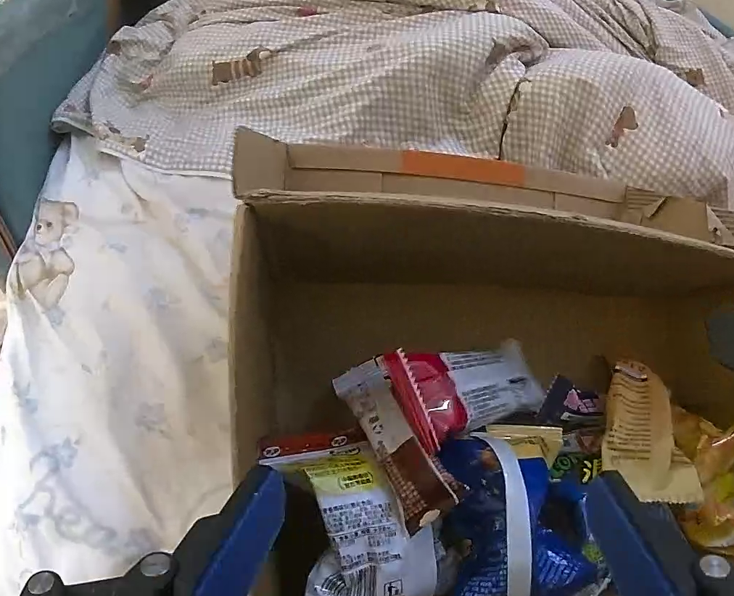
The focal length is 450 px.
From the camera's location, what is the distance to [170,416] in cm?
25.9

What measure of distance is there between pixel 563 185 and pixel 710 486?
25.6cm

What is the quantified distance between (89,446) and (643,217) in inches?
17.40

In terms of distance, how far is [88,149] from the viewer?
16.02 inches

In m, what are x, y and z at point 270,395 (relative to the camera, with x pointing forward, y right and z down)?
(0.206, -0.047, 0.045)

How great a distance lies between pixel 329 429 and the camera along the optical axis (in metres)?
0.225

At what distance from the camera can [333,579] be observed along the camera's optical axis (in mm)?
152

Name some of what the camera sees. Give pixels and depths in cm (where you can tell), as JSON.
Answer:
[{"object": "teal cushion", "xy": [9, 93]}, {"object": "open cardboard box", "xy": [245, 354], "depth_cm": 14.7}, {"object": "checked duvet", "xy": [431, 57], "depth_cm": 39.5}]

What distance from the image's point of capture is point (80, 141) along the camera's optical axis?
0.416 metres

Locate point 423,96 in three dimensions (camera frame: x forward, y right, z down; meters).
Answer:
(0.412, 0.049, -0.203)

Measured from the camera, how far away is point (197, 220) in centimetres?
36.7

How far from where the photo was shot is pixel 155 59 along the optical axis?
48.1cm

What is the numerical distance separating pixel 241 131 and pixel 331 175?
165 millimetres

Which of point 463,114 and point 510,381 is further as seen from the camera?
point 463,114

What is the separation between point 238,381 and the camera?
0.138 m

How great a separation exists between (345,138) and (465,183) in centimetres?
14.8

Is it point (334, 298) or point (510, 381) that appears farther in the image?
point (334, 298)

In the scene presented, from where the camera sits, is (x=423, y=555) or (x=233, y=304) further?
(x=423, y=555)
